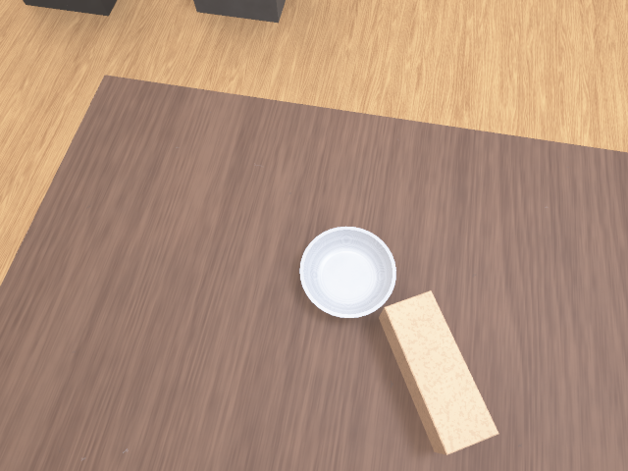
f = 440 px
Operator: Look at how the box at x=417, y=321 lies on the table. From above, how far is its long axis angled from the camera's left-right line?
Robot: 71 deg
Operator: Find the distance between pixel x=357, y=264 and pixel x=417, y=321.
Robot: 3 inches
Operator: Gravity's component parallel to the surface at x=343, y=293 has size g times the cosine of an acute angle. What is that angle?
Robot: 89 deg
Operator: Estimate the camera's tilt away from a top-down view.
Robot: 23 deg
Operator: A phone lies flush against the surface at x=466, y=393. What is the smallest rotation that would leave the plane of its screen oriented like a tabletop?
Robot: 0 deg
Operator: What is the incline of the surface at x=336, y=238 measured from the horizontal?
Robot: 51 deg
